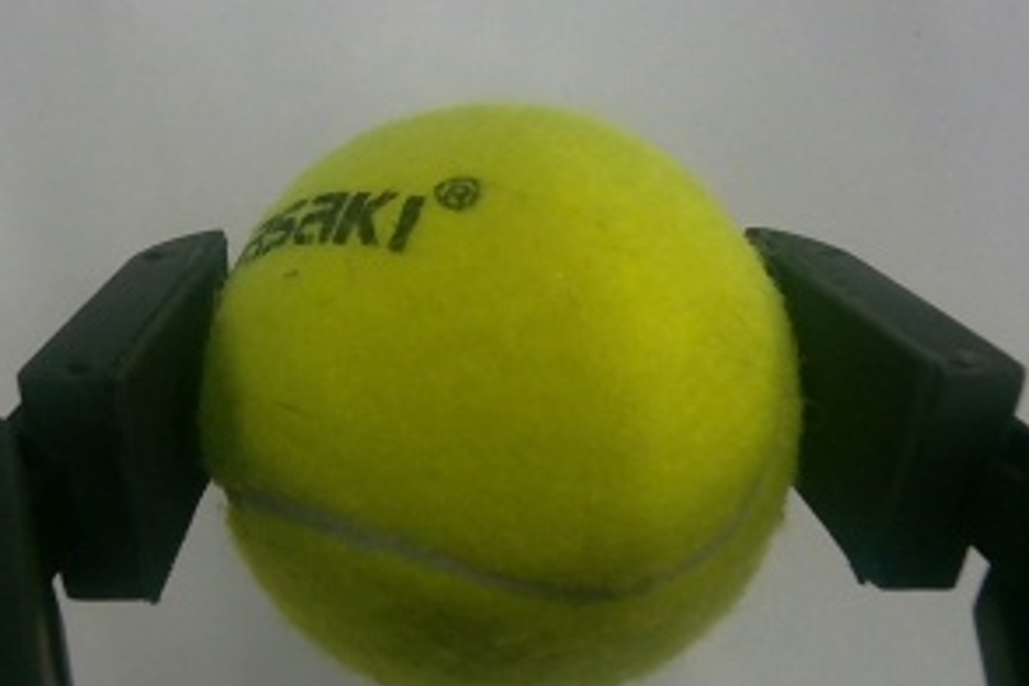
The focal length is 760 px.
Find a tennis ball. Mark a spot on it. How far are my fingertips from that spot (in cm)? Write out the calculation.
Where the fingertips would meet: at (489, 341), depth ≈ 11.2 cm
Tennis ball: at (498, 421), depth ≈ 6.8 cm
Ahead = object depth − fingertip depth = 6.8 − 11.2 = -4.4 cm
Right of the fingertips ≈ -0.3 cm
Down from the fingertips ≈ 0.5 cm
Straight-line distance = √(ahead² + right² + down²) = √((-4.4)² + (-0.3)² + 0.5²) = 4.4 cm
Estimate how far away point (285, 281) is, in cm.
7.8
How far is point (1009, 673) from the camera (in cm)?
6.4
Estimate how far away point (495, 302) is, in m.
0.070
